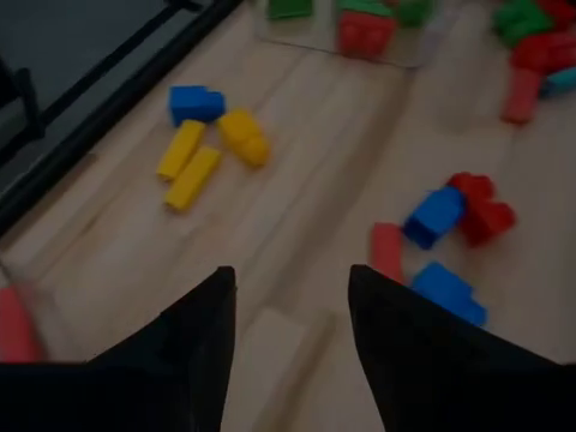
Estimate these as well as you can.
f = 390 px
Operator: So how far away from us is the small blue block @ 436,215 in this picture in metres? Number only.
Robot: 0.337
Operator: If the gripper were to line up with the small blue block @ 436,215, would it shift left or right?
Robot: right
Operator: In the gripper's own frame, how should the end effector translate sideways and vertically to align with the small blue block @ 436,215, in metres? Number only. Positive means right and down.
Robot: 0.141, 0.056
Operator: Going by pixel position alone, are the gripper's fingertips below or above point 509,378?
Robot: above
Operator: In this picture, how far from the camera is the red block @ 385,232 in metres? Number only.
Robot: 0.350
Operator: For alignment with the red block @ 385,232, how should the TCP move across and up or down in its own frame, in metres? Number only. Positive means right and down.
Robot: 0.101, 0.075
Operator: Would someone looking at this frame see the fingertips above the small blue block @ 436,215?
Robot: no
